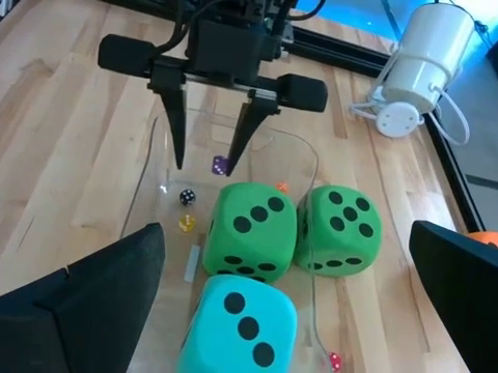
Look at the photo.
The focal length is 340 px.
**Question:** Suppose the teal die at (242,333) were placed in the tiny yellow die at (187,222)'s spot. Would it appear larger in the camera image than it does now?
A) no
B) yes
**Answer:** A

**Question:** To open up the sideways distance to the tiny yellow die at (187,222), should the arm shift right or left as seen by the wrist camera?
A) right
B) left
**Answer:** A

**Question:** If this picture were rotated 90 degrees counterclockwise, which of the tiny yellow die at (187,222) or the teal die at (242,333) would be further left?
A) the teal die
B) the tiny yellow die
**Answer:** B

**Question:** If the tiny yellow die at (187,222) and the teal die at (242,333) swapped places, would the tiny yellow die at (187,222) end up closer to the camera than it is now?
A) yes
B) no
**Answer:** A

